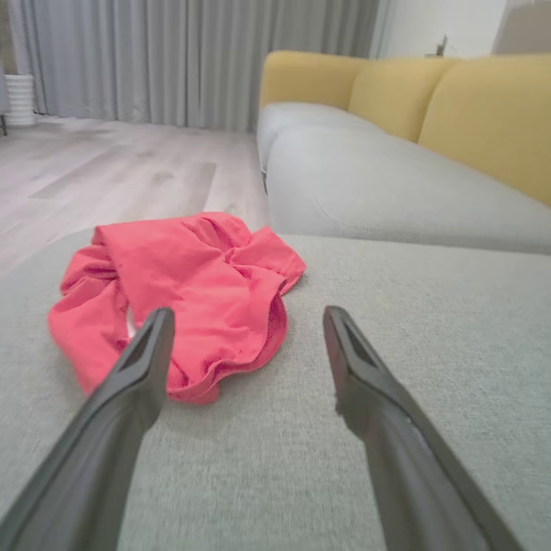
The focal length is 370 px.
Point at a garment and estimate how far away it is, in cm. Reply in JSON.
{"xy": [191, 265], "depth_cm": 30.0}
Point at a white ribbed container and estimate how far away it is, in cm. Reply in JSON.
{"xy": [18, 81], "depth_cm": 262.8}
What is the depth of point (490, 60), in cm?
121.3
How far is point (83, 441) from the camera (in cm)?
6.4
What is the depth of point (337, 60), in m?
2.52
